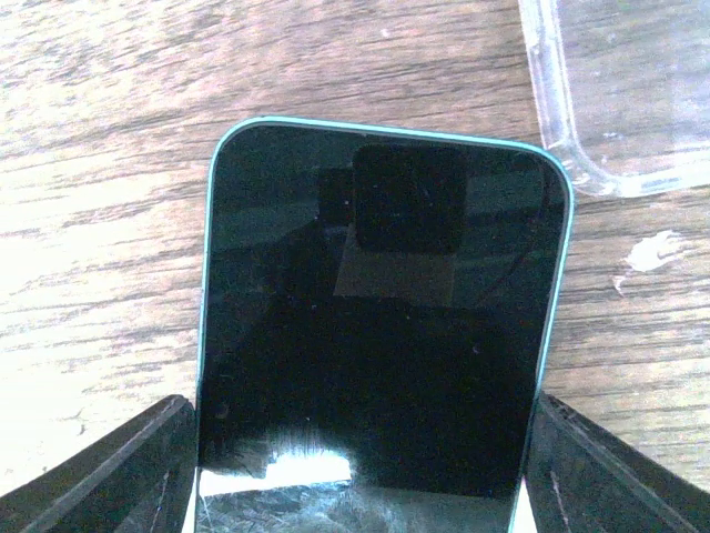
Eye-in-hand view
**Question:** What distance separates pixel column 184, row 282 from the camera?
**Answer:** 10.2cm

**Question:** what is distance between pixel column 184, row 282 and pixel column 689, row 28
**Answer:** 11.6cm

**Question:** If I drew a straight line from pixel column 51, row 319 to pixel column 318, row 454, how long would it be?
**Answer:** 7.7cm

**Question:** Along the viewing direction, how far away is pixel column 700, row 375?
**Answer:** 9.1cm

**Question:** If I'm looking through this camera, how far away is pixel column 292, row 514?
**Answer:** 8.7cm

